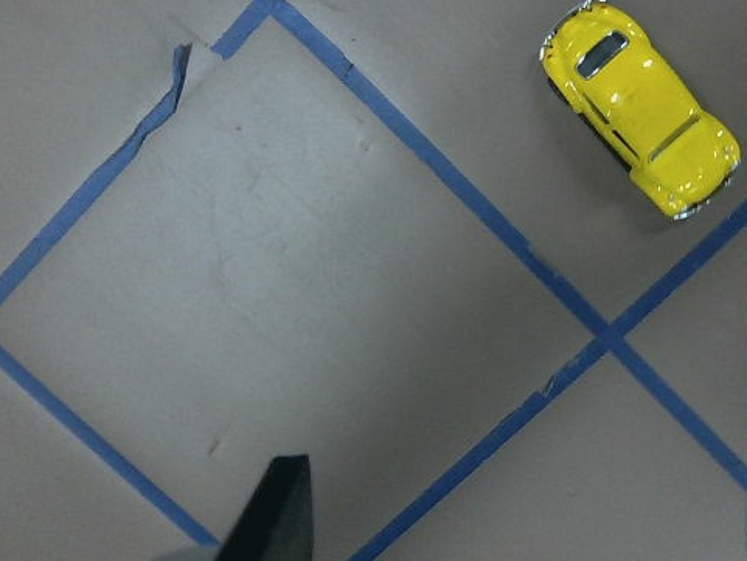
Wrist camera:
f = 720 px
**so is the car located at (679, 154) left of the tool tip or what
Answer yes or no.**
No.

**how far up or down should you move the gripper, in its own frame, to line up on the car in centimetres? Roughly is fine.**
Up by 7 cm.

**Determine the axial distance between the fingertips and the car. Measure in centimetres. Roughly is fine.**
Approx. 18 cm.

